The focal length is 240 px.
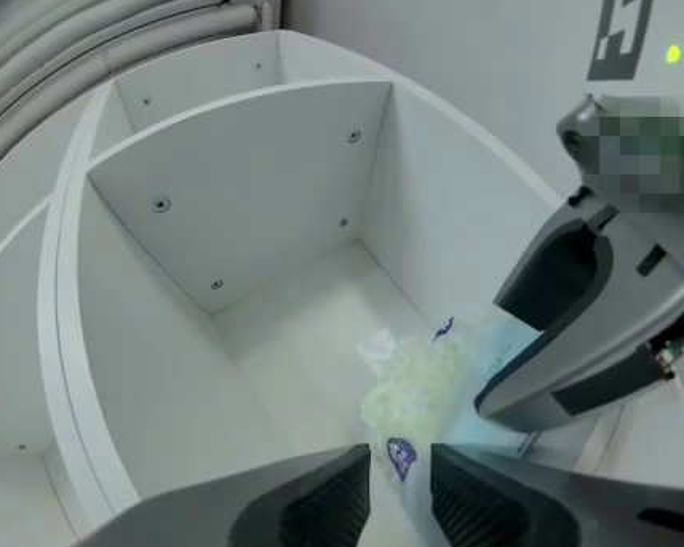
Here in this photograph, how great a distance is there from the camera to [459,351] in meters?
0.119

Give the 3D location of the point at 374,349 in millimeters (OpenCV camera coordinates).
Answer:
(43, 105, 323)

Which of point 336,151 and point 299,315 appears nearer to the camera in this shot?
point 336,151

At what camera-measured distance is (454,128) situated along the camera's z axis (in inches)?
7.29

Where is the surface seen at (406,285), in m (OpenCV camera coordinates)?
(0.095, 0.016, 0.352)

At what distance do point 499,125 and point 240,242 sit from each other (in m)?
0.520

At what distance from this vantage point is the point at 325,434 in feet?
0.872

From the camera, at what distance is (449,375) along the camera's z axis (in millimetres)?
112

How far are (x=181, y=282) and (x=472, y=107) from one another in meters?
0.608

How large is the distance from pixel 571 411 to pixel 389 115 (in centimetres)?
28.6

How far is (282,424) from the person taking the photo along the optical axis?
27.0 centimetres

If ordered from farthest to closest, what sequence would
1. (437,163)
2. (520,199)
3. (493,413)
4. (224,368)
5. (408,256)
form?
(408,256) > (224,368) > (437,163) > (520,199) > (493,413)

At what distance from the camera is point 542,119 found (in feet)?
1.073

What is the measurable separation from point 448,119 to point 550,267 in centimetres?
15.8

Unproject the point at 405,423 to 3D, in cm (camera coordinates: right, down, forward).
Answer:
(2.9, 7.4, 10.2)

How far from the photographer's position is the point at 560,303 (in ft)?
0.321

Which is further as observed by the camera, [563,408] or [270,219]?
[270,219]

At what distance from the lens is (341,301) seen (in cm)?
35.8

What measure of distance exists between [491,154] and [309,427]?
34.9 cm

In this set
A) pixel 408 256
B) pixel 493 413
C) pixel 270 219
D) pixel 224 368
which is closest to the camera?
pixel 493 413

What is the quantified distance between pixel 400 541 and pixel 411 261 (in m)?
0.412

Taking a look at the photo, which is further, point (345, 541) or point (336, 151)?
point (336, 151)

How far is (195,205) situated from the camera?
211mm
